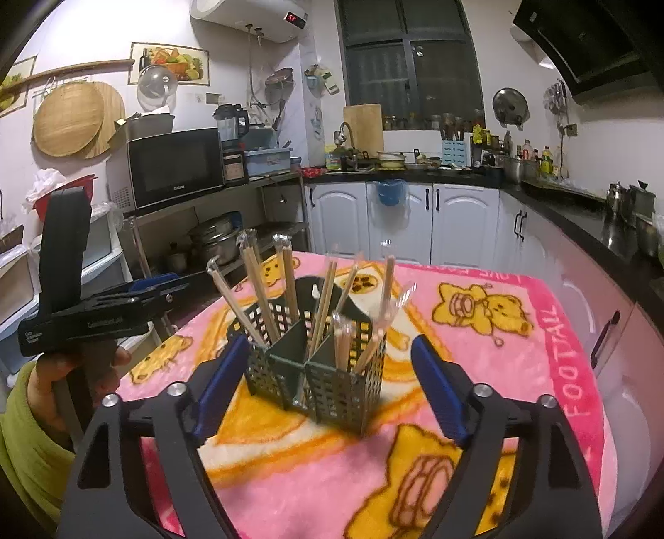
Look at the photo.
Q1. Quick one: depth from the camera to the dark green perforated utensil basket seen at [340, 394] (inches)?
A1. Approximately 9.4 in.

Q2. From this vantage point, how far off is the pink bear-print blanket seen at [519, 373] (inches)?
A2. Approximately 11.1 in.

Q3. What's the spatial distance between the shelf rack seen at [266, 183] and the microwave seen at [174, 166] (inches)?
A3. Approximately 22.8 in.

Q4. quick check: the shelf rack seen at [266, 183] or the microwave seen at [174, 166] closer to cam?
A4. The microwave.

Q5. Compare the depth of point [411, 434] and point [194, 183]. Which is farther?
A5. Point [194, 183].

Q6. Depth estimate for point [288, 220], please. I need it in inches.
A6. Approximately 71.3 in.

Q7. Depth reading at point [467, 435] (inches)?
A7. Approximately 2.2 in.

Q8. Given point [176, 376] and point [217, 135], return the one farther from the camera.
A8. Point [217, 135].

